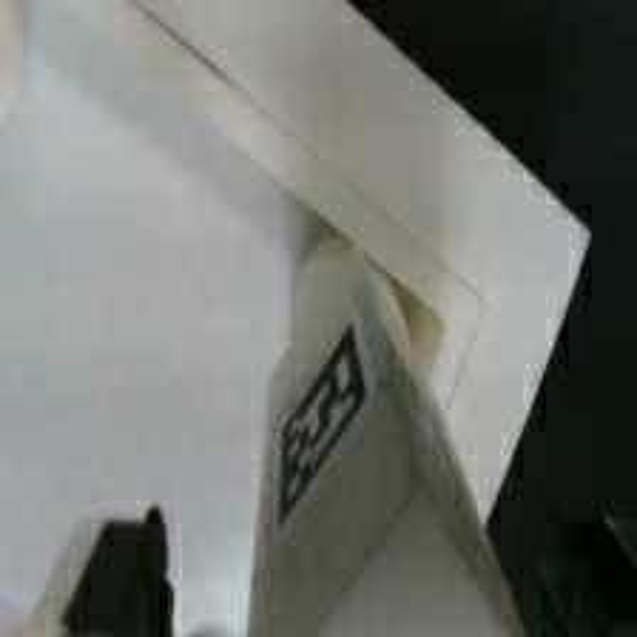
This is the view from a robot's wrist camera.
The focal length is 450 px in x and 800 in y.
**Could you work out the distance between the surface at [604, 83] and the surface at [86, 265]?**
Around 15.8 centimeters.

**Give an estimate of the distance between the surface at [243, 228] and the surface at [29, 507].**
Around 9.0 centimeters.

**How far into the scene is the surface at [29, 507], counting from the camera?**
Around 15.0 centimeters.

